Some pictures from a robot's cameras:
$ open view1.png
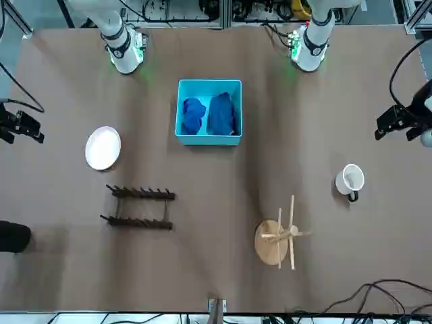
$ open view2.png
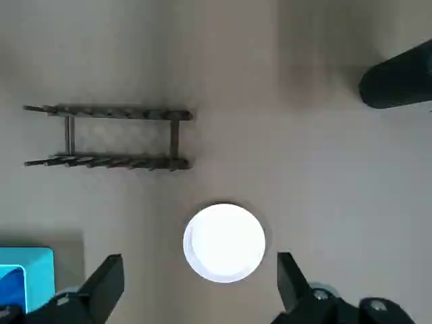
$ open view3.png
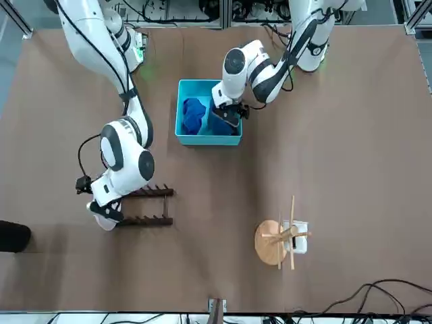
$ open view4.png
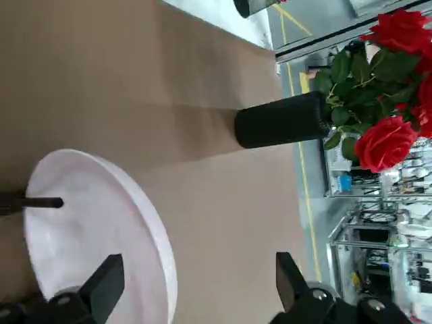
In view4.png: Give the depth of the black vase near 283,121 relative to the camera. 0.521 m.
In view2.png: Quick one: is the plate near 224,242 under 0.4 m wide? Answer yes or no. Yes.
